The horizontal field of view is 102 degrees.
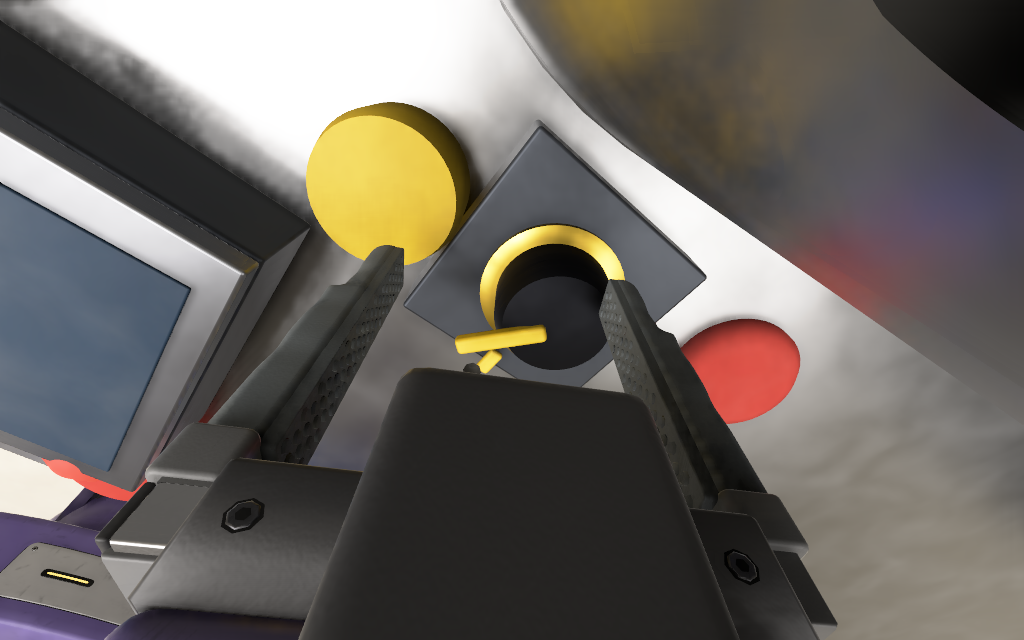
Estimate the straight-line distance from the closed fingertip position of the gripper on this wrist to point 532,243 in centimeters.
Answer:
3.2

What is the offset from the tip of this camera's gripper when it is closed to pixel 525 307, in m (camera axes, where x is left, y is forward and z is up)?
(-0.008, 0.007, -0.010)

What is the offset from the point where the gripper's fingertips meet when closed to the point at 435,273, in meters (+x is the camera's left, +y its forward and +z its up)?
(0.035, 0.037, 0.008)

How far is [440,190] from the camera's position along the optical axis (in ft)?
0.58

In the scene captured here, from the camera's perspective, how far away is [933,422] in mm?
292

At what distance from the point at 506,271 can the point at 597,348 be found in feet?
0.18

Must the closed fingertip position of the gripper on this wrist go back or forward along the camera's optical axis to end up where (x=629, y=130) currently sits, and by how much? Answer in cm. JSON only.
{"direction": "back", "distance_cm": 7.3}

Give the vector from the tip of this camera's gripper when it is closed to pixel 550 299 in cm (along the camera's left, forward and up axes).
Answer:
(-1.9, 0.5, -0.7)

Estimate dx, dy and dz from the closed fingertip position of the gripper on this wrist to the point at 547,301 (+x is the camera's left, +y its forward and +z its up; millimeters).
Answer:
(-17, 5, -8)

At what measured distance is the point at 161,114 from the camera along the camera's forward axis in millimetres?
196

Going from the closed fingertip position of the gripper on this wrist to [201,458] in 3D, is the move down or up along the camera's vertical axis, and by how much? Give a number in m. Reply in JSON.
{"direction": "down", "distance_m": 0.038}

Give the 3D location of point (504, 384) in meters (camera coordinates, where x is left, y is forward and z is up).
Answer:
(0.001, 0.050, -0.008)

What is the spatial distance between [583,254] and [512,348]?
0.174 ft

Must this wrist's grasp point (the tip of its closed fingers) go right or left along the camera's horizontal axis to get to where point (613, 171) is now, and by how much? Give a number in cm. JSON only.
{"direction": "right", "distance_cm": 5.3}

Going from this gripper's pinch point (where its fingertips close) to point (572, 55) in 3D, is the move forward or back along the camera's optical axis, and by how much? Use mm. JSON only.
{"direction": "back", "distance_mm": 89}

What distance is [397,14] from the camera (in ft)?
0.58

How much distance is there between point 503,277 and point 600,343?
5.3 cm

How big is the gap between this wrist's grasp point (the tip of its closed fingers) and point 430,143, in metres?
0.06

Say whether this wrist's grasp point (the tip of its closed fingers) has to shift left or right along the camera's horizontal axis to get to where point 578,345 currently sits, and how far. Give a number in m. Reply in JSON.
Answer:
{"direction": "right", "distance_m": 0.032}

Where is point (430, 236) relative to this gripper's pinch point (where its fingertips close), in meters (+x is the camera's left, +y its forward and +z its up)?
(0.034, 0.020, 0.022)
